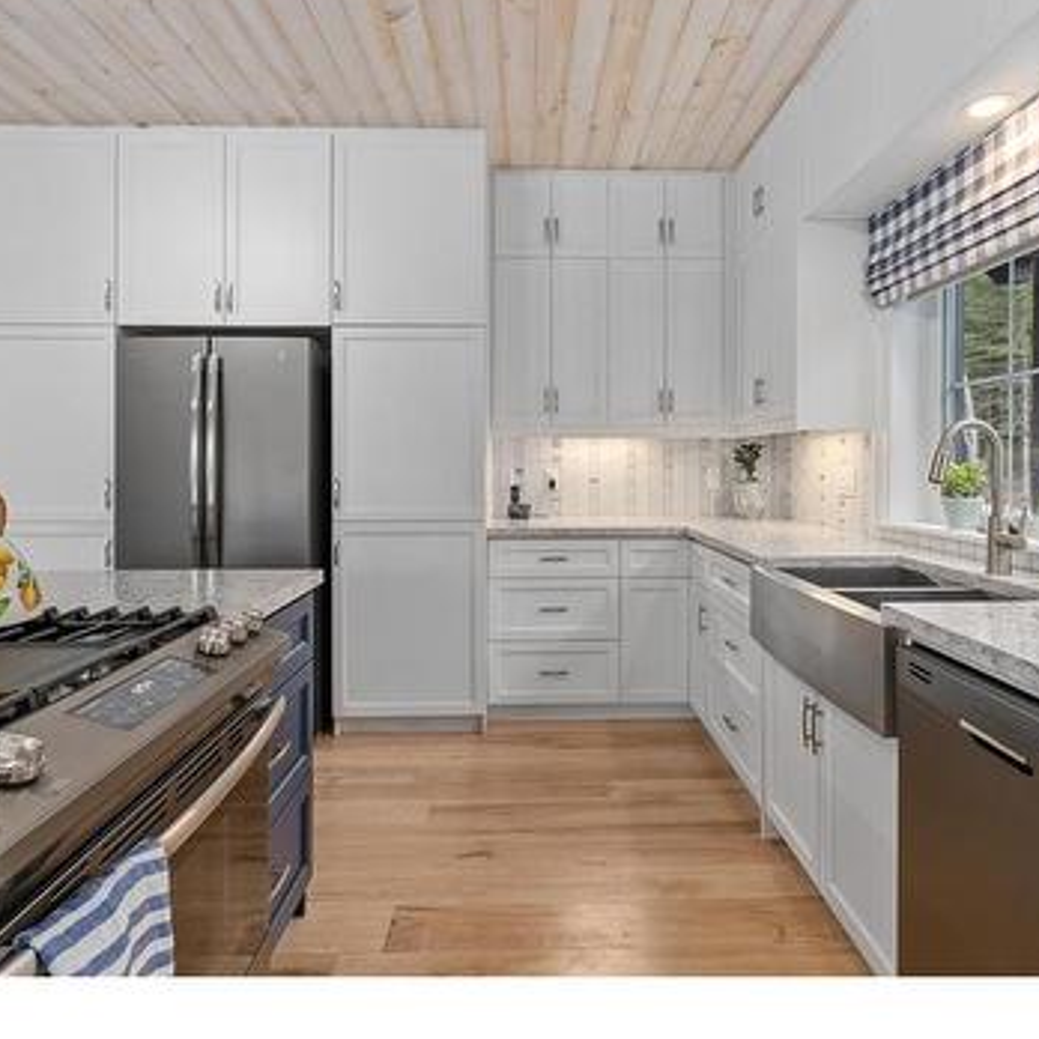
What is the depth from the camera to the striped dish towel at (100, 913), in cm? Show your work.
Edges: (19, 941), (174, 941)
True span parallel to the image plane ≈ 15.2 cm
Span in the image = 174 - 19 = 155 px
Focal length ≈ 860 px
Depth = focal length · true span / span in the image = 860 · 15.2 / 155 = 84.3 cm
